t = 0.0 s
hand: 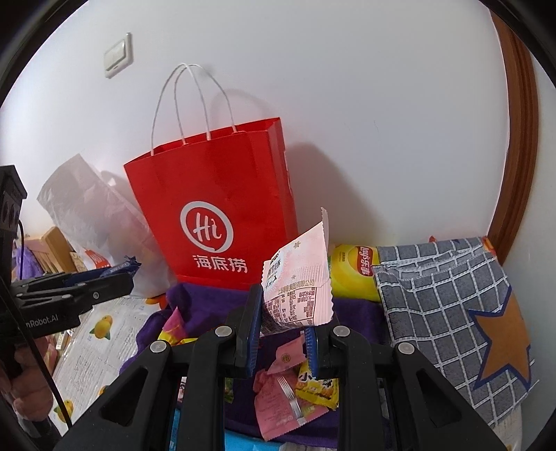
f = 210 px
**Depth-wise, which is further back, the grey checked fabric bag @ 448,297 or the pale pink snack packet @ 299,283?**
grey checked fabric bag

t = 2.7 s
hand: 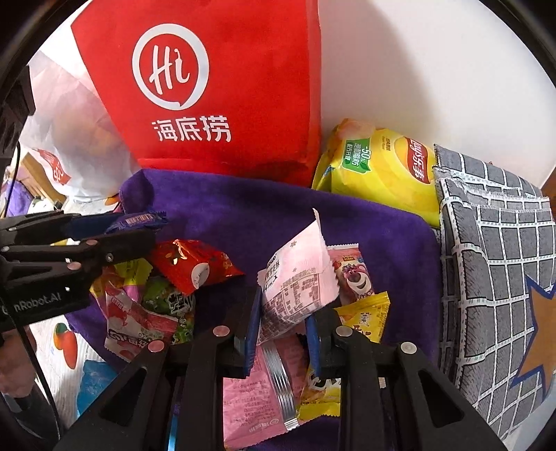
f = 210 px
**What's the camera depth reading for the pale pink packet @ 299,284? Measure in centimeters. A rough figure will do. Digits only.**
8

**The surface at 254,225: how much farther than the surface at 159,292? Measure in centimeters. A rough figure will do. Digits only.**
7

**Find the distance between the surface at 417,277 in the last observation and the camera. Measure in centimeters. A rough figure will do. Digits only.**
14

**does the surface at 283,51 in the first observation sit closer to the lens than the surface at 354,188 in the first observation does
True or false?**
True.

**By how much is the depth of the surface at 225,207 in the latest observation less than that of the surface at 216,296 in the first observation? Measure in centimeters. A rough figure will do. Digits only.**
13

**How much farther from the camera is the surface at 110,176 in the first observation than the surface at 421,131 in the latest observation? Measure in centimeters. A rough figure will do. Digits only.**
18

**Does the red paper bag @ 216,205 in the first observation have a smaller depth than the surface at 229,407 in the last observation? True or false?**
False.

